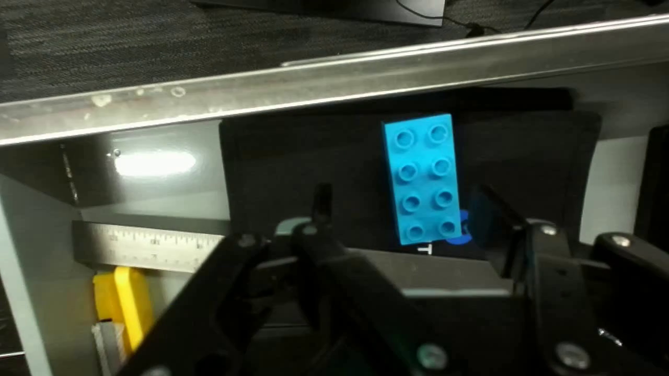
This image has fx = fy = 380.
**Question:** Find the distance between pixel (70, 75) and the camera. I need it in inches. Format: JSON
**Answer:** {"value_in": 44.1}

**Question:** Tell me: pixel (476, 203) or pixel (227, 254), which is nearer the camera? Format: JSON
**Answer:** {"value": "pixel (227, 254)"}

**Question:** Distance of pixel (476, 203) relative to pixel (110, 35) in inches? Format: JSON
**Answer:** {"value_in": 49.7}

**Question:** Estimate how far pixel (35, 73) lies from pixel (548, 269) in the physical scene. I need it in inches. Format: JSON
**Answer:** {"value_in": 56.2}

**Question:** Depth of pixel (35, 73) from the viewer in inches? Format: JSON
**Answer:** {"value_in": 44.1}

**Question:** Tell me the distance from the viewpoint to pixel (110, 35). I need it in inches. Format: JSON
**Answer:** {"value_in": 43.5}

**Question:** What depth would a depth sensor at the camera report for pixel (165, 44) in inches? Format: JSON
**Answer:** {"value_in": 43.6}

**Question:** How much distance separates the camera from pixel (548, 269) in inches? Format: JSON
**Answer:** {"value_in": 3.8}

